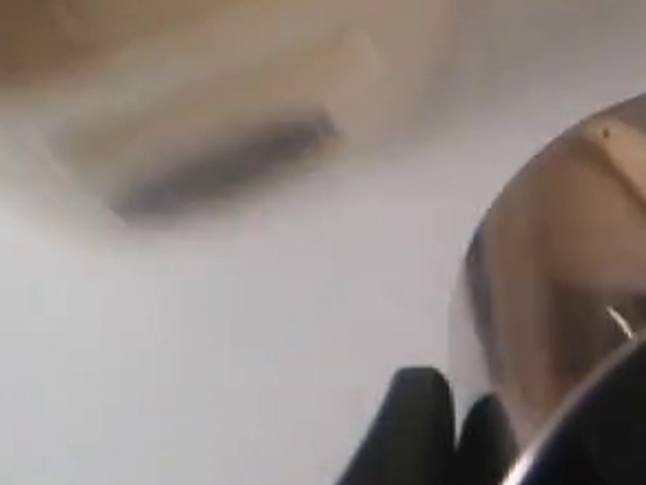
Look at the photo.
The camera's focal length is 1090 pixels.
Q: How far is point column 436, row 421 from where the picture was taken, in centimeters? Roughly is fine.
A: 10 centimeters.
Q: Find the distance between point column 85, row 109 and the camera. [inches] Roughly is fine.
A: 10 inches.
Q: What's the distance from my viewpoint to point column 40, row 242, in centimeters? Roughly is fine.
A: 36 centimeters.
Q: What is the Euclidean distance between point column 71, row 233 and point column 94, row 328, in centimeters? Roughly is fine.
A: 3 centimeters.
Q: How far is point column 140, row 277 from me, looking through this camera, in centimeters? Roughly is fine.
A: 36 centimeters.
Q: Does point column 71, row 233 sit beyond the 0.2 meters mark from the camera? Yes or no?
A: Yes.
